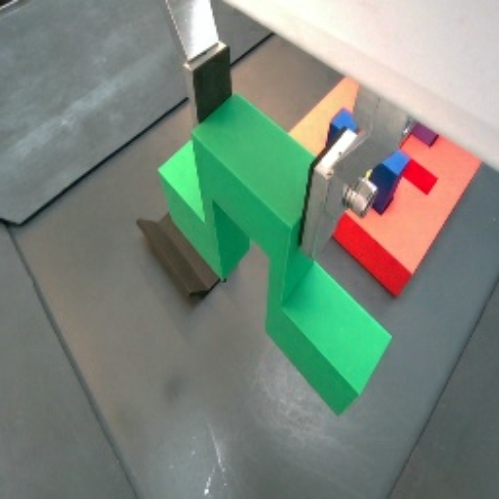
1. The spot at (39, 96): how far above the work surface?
80 mm
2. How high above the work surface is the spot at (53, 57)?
100 mm
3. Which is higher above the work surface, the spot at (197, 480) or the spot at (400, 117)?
the spot at (400, 117)
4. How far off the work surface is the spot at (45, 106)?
71 mm
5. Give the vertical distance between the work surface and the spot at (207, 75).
295 mm
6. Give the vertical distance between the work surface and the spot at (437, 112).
339 mm
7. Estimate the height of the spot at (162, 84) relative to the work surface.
31 mm
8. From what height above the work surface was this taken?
381 mm
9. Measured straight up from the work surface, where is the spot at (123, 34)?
89 mm
